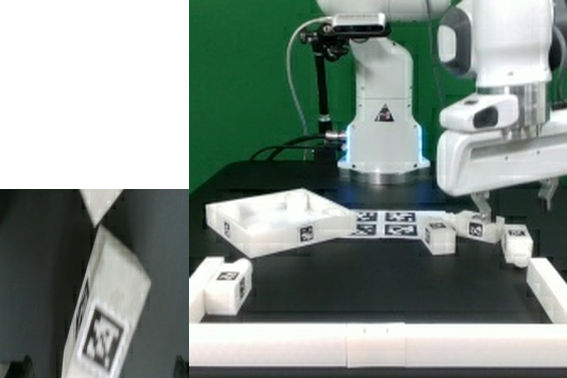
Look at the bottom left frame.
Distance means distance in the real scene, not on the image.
What's the spatial distance between pixel 77,265 and pixel 143,191? Roughly is fine.
Approx. 2 inches
What distance is pixel 142,192 from the camera at? Roughly is fine.
Approx. 4 inches
Find the distance between the leg at 104,326 and the camera. Roughly is fine.
Approx. 4 inches
